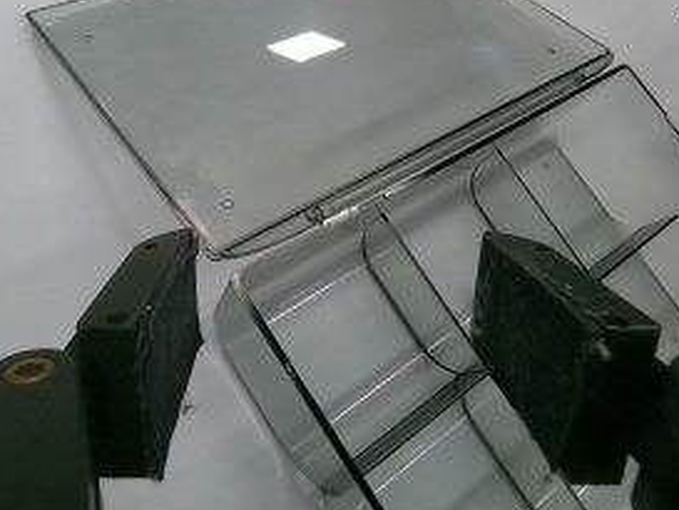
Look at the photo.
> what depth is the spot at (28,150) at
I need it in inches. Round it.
Looking through the camera, the spot at (28,150) is about 7 inches away.
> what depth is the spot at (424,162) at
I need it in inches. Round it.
Looking through the camera, the spot at (424,162) is about 7 inches away.
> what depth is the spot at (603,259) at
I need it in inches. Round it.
Looking through the camera, the spot at (603,259) is about 9 inches away.
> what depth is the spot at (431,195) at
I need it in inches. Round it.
Looking through the camera, the spot at (431,195) is about 8 inches away.
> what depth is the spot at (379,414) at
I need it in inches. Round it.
Looking through the camera, the spot at (379,414) is about 7 inches away.
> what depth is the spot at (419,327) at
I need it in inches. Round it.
Looking through the camera, the spot at (419,327) is about 8 inches away.
